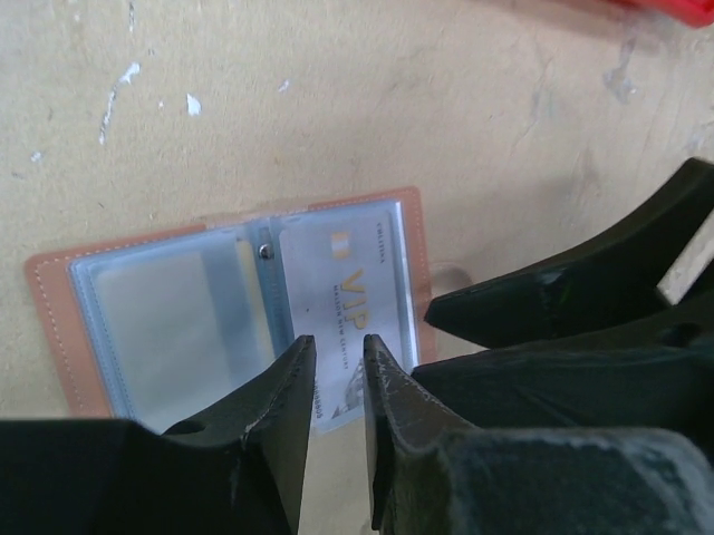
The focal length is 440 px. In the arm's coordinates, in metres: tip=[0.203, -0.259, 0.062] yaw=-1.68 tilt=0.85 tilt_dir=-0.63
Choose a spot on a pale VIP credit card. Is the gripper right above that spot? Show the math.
Pale VIP credit card: pixel (340, 264)
Spot straight below the gripper: (300, 323)
Offset right in the picture ≈ 0.019 m
Offset up in the picture ≈ 0.023 m
Picture right, in the arm's axes = (cos(yaw), sin(yaw)) = (cos(-1.68), sin(-1.68)) = (-0.109, -0.994)
Picture up, in the arm's axes = (-sin(yaw), cos(yaw)) = (0.994, -0.109)
Move = offset right × picture right + offset up × picture up = 0.019 × (-0.109, -0.994) + 0.023 × (0.994, -0.109) = (0.021, -0.021) m
New position = tip + move = (0.203, -0.259) + (0.021, -0.021) = (0.224, -0.280) m
Length of the move = √(0.021² + (-0.021)²) = 0.030 m
Lined up (within 0.02 m)? 0.030 ≥ 0.02, so no
